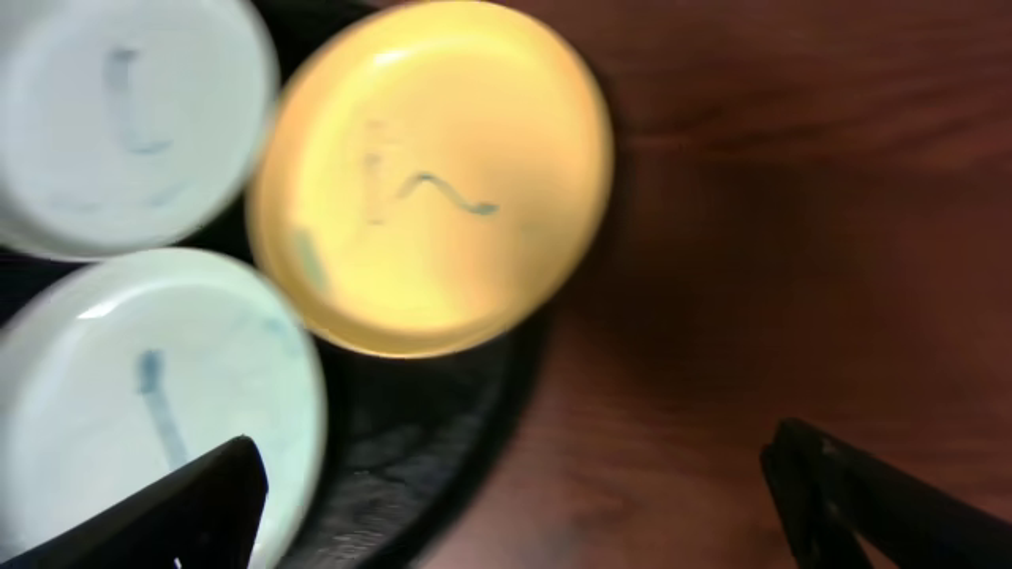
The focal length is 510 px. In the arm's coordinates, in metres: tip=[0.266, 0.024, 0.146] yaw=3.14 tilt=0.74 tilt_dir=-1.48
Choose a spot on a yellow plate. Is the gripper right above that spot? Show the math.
Yellow plate: pixel (430, 196)
Where the gripper would land: (528, 455)
Offset right in the picture ≈ -0.048 m
Offset up in the picture ≈ 0.124 m
Picture right, in the arm's axes = (cos(yaw), sin(yaw)) = (cos(3.14), sin(3.14)) = (-1.000, 0.002)
Picture up, in the arm's axes = (-sin(yaw), cos(yaw)) = (-0.002, -1.000)
Move = offset right * picture right + offset up * picture up = -0.048 * (-1.000, 0.002) + 0.124 * (-0.002, -1.000) = (0.048, -0.124) m
Goal = tip + move = (0.266, 0.024) + (0.048, -0.124) = (0.314, -0.100) m
Length of the move = sqrt(0.048^2 + (-0.124)^2) = 0.133 m
Lined up (within 0.02 m)? 0.133 >= 0.02, so no
